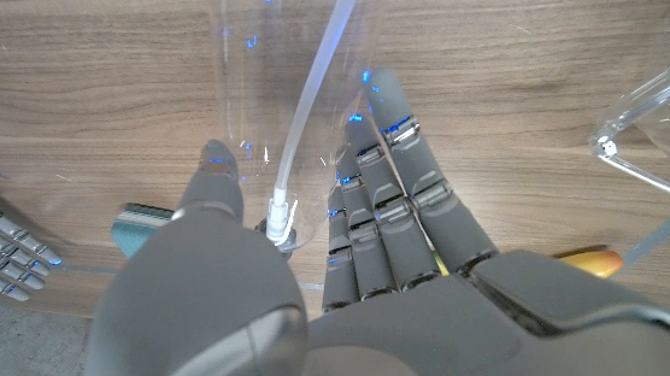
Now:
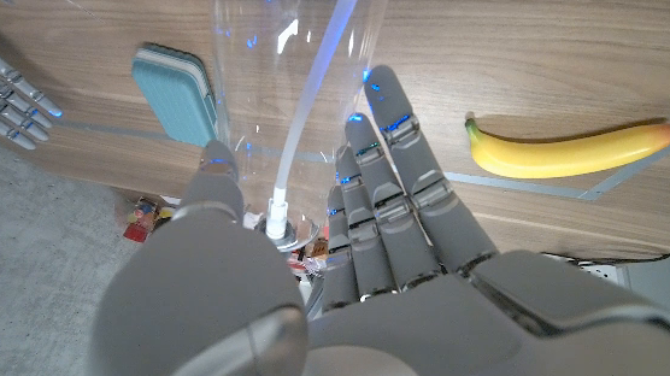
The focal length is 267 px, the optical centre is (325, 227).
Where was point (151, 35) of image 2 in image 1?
[134, 198]
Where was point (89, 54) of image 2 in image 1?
[75, 212]
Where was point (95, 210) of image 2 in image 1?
[61, 342]
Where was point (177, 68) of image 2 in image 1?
[156, 225]
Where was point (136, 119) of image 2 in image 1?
[115, 260]
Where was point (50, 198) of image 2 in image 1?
[10, 335]
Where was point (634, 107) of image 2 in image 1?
[576, 238]
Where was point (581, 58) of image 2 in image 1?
[516, 205]
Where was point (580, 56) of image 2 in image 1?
[515, 204]
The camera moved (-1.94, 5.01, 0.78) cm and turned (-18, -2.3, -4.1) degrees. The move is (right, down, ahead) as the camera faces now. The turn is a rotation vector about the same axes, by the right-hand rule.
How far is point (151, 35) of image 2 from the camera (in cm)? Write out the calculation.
Match in image 1: (134, 198)
Lens distortion: small, but non-square pixels can throw off triangulation
Depth ~ 31.1 cm
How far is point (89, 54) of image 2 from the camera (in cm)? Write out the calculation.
Match in image 1: (75, 212)
Lens distortion: small, but non-square pixels can throw off triangulation
Depth ~ 35.6 cm
